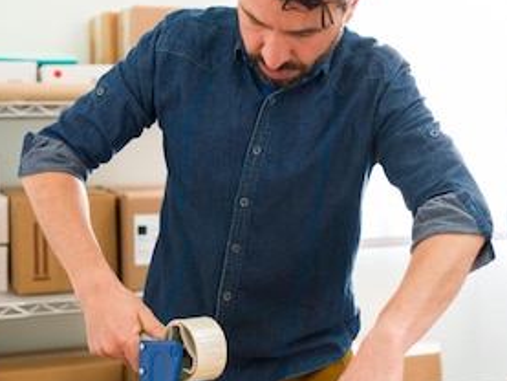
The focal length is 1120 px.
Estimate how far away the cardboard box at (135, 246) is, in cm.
290.0
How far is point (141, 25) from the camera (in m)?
2.96
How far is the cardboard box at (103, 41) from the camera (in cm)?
313.3
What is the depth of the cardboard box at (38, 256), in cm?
287.7
